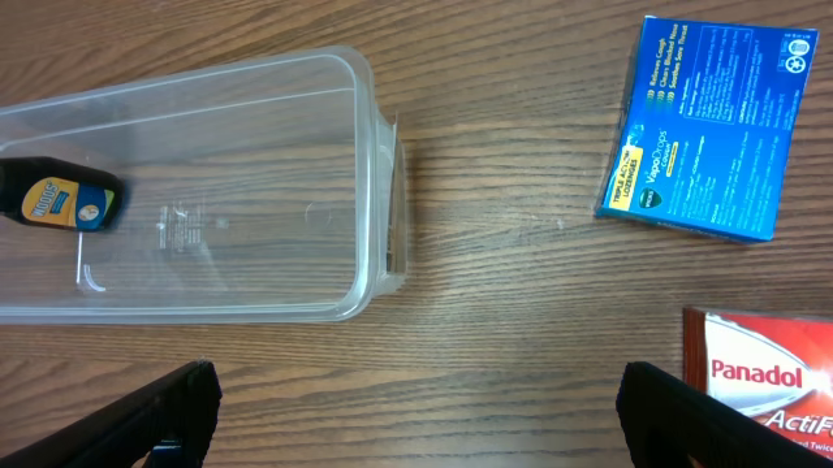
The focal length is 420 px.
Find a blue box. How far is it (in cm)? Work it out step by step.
Location: (719, 78)
Opposite edges: (684, 227), (729, 25)
Apparent size = sqrt((729 - 684)**2 + (227 - 25)**2) = 207 px
True size ~ 11.3 cm
Distance from the camera = focal length * true size / apparent size = 420 * 11.3 / 207 = 22.9 cm
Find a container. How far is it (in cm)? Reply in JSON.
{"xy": [250, 147], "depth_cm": 32.9}
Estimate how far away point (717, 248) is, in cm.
24.0
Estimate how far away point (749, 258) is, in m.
0.235
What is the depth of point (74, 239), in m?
0.370
